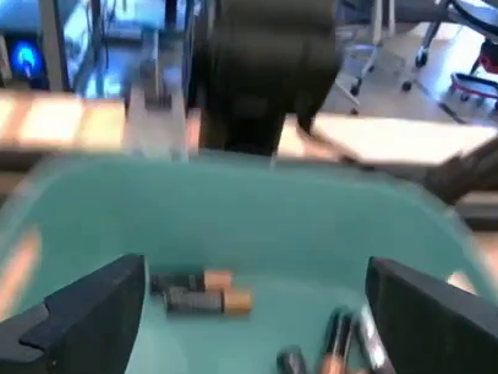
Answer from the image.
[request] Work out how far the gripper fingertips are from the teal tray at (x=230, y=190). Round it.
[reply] My estimate: 11 cm.
